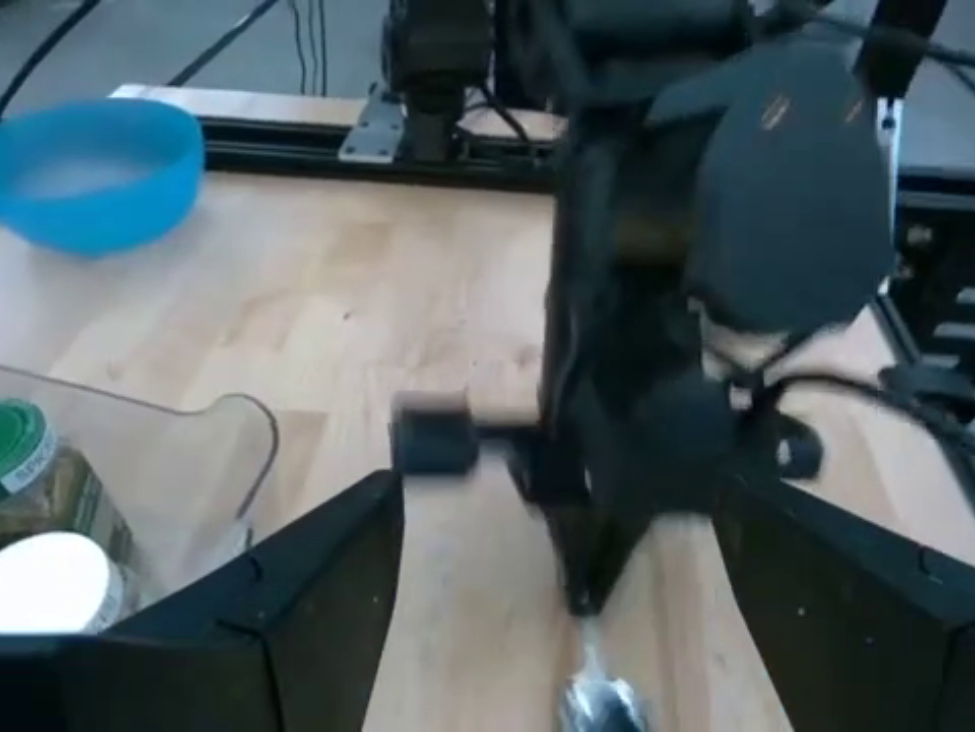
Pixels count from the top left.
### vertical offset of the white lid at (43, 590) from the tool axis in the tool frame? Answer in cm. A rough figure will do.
7 centimetres down

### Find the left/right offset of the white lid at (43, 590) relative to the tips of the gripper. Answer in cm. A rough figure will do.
14 centimetres left

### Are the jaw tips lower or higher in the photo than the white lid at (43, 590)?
higher

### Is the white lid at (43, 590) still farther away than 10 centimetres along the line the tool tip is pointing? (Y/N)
N

